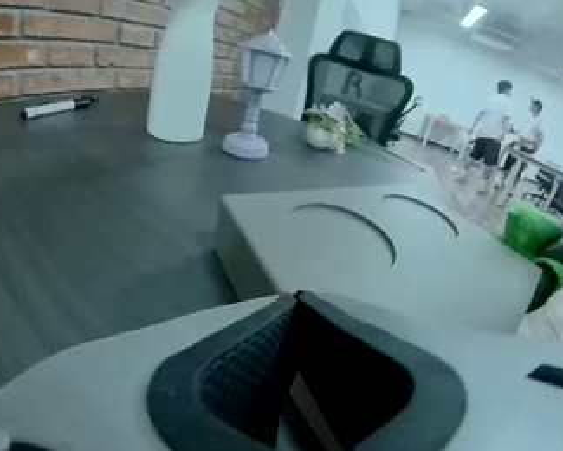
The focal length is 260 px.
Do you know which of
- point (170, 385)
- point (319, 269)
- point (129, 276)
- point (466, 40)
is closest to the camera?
point (170, 385)

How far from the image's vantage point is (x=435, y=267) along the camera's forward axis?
17.1cm

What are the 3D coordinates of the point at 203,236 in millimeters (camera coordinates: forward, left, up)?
(223, 66, -11)

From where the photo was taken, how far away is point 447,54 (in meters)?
4.21

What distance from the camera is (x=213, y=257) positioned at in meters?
0.21

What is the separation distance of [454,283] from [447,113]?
6317 millimetres

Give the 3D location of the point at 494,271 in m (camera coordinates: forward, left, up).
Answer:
(0.179, -0.168, -0.044)

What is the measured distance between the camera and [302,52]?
1.08m

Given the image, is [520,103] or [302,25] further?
[520,103]

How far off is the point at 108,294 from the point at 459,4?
6.08 meters

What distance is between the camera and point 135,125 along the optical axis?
39.4 cm

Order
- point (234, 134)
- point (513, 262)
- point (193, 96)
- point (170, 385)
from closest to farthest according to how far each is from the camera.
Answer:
point (170, 385)
point (513, 262)
point (193, 96)
point (234, 134)

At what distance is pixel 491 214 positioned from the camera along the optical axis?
2810 millimetres

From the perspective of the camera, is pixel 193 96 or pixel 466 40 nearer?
pixel 193 96

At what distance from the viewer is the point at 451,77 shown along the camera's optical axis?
14.510 ft

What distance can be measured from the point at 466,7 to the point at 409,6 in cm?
126.4

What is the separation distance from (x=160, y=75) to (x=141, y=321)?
13.27 inches

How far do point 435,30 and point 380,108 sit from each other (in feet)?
17.48

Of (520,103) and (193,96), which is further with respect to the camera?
(520,103)

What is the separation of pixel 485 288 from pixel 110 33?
79.7 centimetres

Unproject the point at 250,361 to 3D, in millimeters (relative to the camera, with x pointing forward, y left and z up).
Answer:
(81, 10, -43)

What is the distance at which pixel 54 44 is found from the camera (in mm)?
361

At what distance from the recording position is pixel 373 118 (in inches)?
44.13
